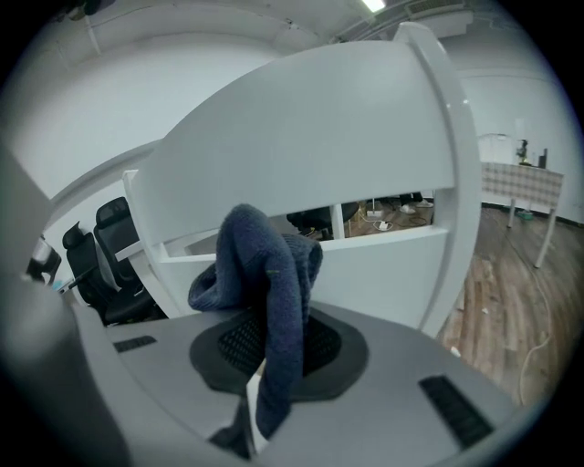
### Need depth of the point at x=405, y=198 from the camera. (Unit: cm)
Approximately 168.9 centimeters.

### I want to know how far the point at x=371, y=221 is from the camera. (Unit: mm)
Approximately 1699 millimeters.

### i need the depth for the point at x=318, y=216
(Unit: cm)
Approximately 94.0 centimeters.

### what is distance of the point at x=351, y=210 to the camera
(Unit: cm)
Approximately 103.3 centimeters.

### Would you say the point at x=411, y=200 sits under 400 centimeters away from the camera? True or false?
True.

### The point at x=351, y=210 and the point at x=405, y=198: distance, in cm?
Approximately 146.7 centimeters.

